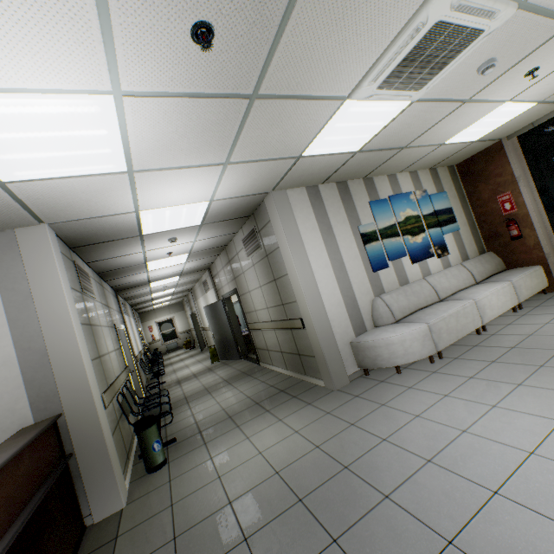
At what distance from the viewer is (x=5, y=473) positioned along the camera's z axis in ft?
6.37

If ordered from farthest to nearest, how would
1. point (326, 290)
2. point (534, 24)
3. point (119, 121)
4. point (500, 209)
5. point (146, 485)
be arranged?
point (500, 209), point (326, 290), point (146, 485), point (534, 24), point (119, 121)

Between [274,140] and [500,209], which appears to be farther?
[500,209]

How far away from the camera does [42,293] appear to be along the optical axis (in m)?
3.08

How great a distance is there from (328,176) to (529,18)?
2.64 m

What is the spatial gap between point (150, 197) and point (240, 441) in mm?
3321

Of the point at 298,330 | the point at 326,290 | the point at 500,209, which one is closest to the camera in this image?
the point at 326,290

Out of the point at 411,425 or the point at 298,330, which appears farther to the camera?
the point at 298,330

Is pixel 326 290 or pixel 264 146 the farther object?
pixel 326 290

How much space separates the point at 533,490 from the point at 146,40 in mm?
3611

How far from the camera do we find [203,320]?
14.1 m

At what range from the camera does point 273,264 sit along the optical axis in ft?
16.9

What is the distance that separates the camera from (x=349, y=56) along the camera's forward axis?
7.11 feet

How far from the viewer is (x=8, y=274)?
3.02 m

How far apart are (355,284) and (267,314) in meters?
2.09

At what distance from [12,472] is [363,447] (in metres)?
2.88

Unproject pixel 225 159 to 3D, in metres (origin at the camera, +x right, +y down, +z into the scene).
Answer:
(-0.57, -1.30, 3.07)

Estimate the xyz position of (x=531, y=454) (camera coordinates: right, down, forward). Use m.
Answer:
(1.88, 1.31, 2.04)

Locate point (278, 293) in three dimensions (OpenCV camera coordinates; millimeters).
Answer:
(25, 321, 5273)

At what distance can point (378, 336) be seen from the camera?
13.8 ft

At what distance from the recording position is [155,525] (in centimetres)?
258

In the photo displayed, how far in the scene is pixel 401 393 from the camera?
354 centimetres

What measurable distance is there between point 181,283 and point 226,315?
344 cm
